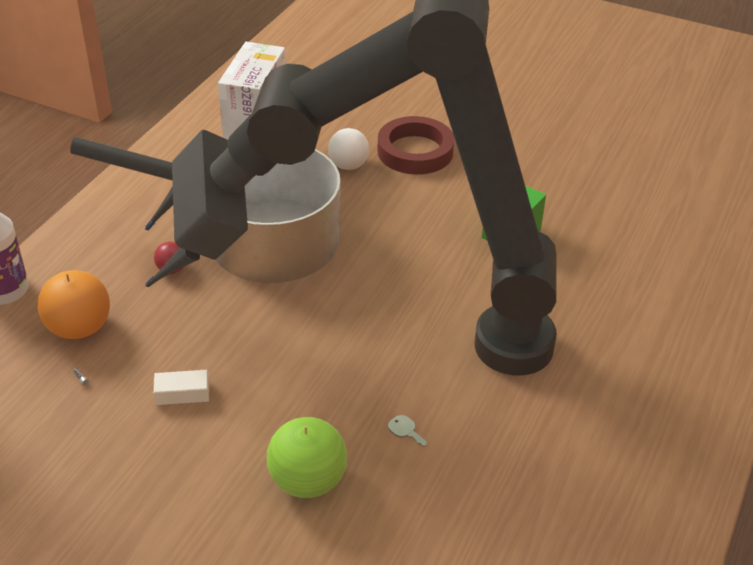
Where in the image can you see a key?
(405,428)

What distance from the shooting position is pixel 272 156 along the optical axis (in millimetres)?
1082

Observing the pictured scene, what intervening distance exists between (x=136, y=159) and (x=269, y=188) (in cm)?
18.7

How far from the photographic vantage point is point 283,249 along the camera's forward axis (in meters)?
1.315

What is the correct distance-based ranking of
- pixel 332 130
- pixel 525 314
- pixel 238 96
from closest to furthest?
pixel 525 314, pixel 238 96, pixel 332 130

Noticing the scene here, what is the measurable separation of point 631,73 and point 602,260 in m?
0.460

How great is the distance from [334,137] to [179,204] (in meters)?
0.386

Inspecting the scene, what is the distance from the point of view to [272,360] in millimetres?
1254

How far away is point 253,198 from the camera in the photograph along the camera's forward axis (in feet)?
4.782

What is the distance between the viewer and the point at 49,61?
258.8cm

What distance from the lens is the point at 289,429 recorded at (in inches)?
42.79

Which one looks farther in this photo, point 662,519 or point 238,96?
point 238,96

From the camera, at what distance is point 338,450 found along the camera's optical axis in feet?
3.556

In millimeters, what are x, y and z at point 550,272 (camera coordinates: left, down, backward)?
(-184, -10, -1166)

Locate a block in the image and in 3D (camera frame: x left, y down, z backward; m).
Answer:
(181,387), at (0.212, 0.114, -1.193)

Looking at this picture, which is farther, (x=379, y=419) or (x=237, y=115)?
(x=237, y=115)

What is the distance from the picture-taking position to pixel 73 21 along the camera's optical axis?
2471 millimetres

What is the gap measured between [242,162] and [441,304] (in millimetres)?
341

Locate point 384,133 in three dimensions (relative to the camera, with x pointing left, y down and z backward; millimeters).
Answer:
(-12, -210, -1548)
